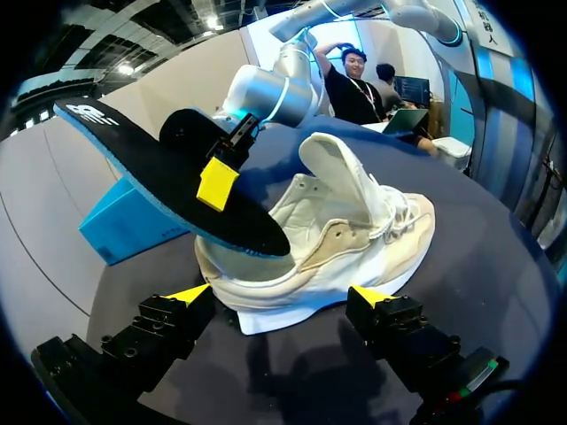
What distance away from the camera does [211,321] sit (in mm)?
200

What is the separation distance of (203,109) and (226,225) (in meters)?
2.430

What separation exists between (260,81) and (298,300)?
334mm

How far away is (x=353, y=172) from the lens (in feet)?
0.345

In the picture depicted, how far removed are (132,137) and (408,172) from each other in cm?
46.9

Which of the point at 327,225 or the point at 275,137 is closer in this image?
the point at 327,225

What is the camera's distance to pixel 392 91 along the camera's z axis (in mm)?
1347

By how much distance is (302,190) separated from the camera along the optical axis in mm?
183

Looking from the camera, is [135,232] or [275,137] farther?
[275,137]

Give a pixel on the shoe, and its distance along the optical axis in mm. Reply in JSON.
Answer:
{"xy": [354, 239], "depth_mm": 132}

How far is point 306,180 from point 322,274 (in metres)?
0.090

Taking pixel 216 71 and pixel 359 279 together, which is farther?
pixel 216 71

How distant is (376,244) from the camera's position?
0.151 meters

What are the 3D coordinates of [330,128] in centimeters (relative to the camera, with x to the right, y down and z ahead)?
(19.9, -36.2, 69.0)

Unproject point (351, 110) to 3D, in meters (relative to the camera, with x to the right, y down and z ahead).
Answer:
(0.537, -0.824, 1.203)

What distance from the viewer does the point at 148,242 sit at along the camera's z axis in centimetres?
34.1

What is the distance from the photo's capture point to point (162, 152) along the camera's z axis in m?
0.116

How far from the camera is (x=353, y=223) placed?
0.130m
